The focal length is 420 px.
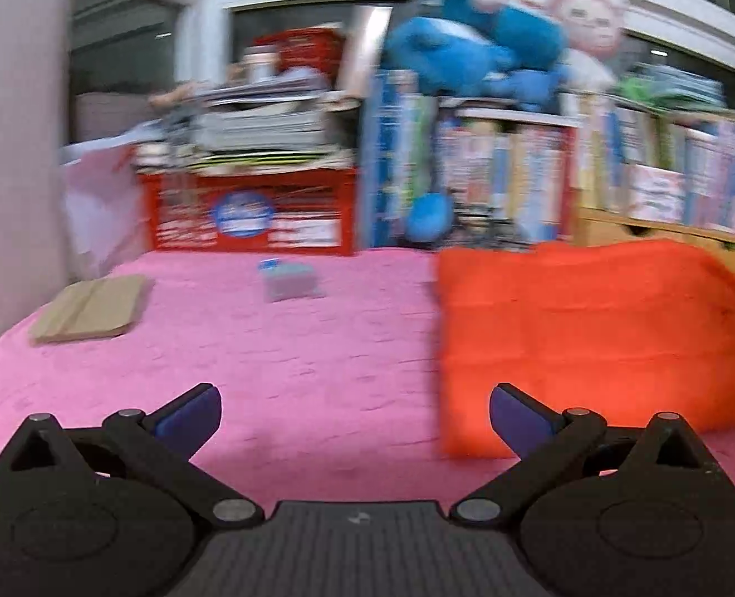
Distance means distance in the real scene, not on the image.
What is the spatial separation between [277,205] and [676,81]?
2.573ft

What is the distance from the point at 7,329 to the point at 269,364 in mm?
334

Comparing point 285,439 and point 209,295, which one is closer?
point 285,439

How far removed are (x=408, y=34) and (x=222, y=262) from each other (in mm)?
440

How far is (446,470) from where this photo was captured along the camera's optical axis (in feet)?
0.739

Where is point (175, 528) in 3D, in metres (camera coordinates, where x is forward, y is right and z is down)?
(0.052, -0.029, 0.035)

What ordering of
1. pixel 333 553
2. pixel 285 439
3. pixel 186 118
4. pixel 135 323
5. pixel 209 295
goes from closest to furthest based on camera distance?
pixel 333 553 → pixel 285 439 → pixel 135 323 → pixel 209 295 → pixel 186 118

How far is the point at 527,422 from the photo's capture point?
0.359 ft

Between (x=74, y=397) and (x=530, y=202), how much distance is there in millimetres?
668

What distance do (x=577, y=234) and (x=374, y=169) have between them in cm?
34.3

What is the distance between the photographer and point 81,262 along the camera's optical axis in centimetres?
47.3

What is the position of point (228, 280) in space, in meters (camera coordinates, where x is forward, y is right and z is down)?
(0.514, -0.177, -0.022)

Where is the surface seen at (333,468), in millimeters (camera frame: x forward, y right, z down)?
(226, -19, 98)

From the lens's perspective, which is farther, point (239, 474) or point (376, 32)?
point (376, 32)

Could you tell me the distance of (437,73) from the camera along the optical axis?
0.561 m

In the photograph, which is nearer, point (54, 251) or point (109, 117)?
point (54, 251)

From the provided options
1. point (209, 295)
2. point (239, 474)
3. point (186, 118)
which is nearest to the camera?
point (239, 474)

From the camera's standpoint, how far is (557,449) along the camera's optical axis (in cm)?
7.8

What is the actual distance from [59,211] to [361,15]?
0.505 meters

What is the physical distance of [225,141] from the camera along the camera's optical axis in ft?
1.785

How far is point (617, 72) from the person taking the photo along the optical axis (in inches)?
24.34

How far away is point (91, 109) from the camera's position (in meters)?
0.474

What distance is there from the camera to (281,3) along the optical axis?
26.62 inches
